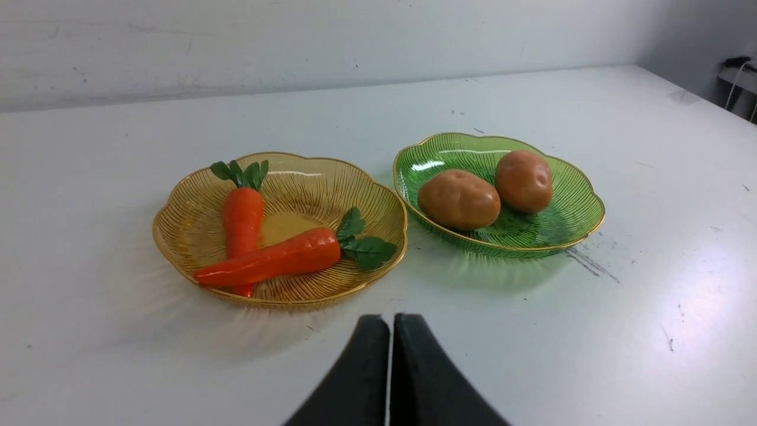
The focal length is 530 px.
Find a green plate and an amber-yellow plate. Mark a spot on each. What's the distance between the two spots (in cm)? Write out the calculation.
Green plate: at (524, 235), depth ≈ 63.4 cm
Amber-yellow plate: at (314, 188), depth ≈ 61.4 cm
Gap in the image plane ≈ 25.3 cm
Depth gap = 63.4 − 61.4 = 2.0 cm
Total distance = √(gap in the image plane² + depth gap²) = √(25.3² + 2.0²) = 25.4 cm
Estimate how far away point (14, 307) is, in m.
0.458
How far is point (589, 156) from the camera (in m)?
0.830
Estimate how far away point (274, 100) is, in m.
0.849
